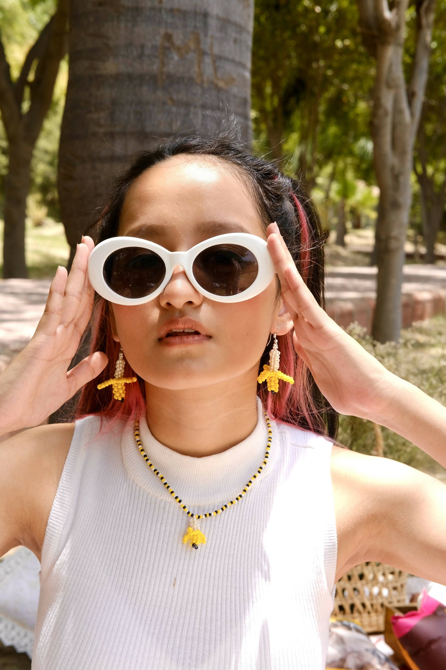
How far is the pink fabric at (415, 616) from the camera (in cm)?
236.5
